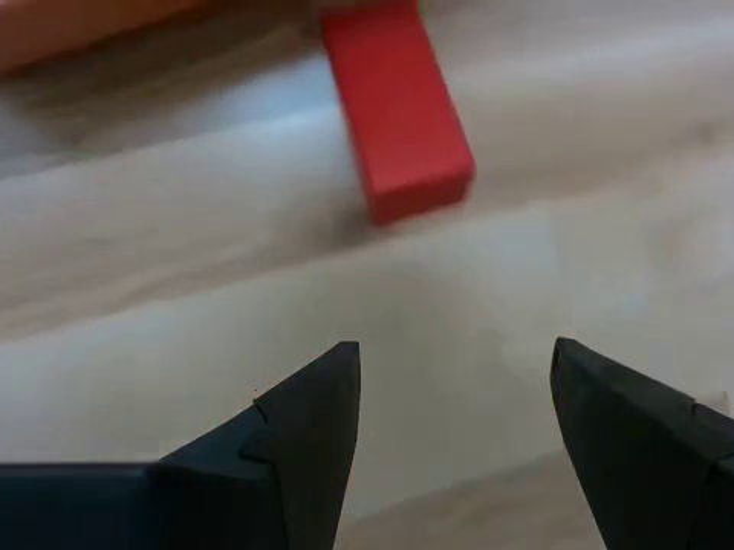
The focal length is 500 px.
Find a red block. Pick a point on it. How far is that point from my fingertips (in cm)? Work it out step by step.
Where the fingertips would meet: pixel (454, 367), depth ≈ 11.0 cm
Red block: pixel (396, 106), depth ≈ 13.8 cm
Forward = object depth - fingertip depth = 13.8 - 11.0 = 2.8 cm
Right of the fingertips ≈ -1.3 cm
Down from the fingertips ≈ -6.8 cm
Total distance = √(forward² + right² + down²) = √(2.8² + (-1.3)² + (-6.8)²) = 7.5 cm
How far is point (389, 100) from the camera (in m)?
0.138
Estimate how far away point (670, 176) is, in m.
0.173
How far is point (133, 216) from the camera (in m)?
0.145
